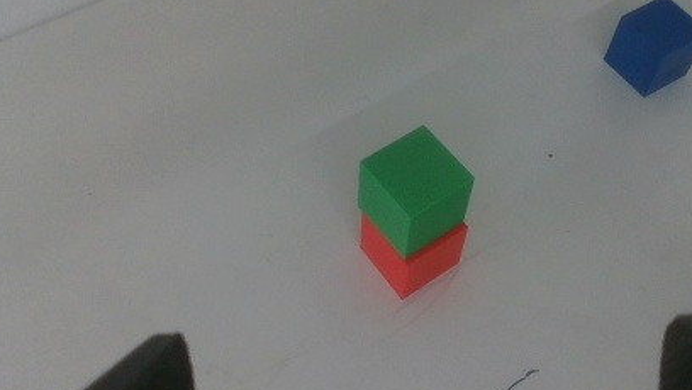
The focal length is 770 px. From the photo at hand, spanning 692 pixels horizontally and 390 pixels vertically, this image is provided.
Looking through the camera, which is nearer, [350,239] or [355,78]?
[350,239]

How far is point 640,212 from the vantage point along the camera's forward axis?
22.03 inches

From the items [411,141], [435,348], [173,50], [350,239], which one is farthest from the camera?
[173,50]

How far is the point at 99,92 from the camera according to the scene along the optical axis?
0.640 m

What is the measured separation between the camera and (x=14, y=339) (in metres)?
0.521

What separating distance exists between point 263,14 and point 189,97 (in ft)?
0.362

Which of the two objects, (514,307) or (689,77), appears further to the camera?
(689,77)

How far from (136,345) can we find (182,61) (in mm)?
253

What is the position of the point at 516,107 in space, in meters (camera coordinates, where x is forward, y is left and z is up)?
(0.622, -0.140, 0.072)

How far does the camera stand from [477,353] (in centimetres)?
50.2

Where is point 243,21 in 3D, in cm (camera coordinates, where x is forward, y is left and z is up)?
(68.4, 8.9, 15.2)

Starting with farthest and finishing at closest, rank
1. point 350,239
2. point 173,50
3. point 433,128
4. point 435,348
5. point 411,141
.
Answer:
point 173,50 → point 433,128 → point 350,239 → point 435,348 → point 411,141

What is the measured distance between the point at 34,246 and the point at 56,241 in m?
0.015

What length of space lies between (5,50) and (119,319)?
0.278 meters

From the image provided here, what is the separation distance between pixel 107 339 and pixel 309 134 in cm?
21.2

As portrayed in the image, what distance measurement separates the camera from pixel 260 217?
569mm

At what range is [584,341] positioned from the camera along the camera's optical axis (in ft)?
1.653

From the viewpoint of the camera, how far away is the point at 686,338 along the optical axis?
4.08 inches

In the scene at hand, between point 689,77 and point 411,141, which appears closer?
point 411,141

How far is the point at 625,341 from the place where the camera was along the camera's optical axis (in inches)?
19.77

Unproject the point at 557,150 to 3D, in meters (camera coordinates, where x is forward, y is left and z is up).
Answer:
(0.596, -0.167, 0.036)

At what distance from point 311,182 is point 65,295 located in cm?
18.6

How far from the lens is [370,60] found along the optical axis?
65.8 centimetres
